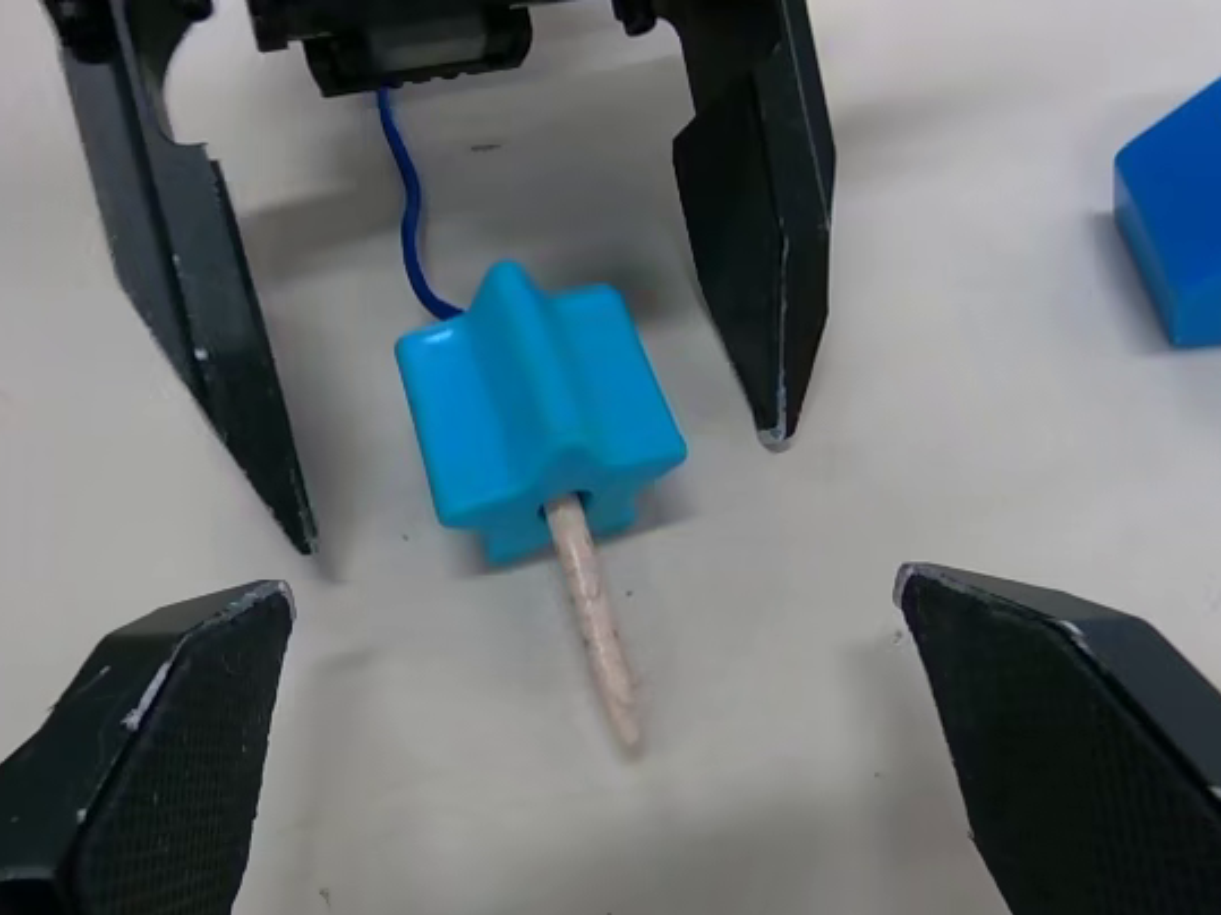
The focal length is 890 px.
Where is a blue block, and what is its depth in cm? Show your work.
Position in the image: (1179, 168)
Edges: (1175, 112), (1175, 343)
Size in the image = 343 - 112 = 231 px
True size ≈ 3.4 cm
Distance = focal length * true size / size in the image = 890 * 3.4 / 231 = 13.1 cm
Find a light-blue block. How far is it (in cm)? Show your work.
Position in the image: (535, 397)
Edges: (418, 435), (650, 372)
Size in the image = sqrt((650 - 418)^2 + (435 - 372)^2) = 240 px
True size ≈ 3.1 cm
Distance = focal length * true size / size in the image = 890 * 3.1 / 240 = 11.5 cm
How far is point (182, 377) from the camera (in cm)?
10.9
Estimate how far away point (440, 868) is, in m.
0.111
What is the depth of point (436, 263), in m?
0.149
